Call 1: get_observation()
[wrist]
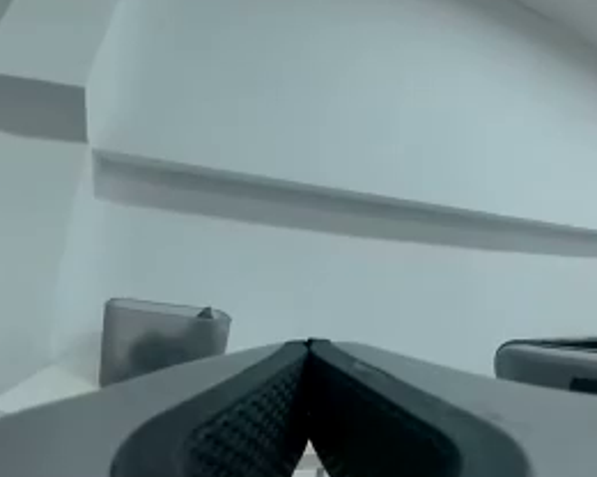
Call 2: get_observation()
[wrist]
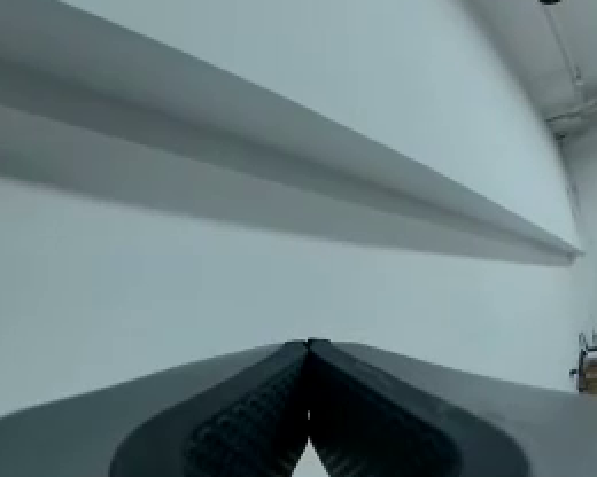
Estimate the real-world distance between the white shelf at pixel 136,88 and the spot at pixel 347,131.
32.8 cm
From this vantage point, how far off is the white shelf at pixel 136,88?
40.7 cm
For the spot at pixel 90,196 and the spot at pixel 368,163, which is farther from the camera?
the spot at pixel 368,163
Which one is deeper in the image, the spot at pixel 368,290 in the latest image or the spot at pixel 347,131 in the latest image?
the spot at pixel 368,290 in the latest image
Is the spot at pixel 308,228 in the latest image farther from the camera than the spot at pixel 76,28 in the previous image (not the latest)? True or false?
false
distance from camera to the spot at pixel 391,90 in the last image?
66.1 cm
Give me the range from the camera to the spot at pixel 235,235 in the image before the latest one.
131.0 cm
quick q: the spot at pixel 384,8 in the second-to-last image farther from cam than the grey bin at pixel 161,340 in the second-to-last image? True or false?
true
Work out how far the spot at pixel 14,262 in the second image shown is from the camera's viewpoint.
33.7 cm
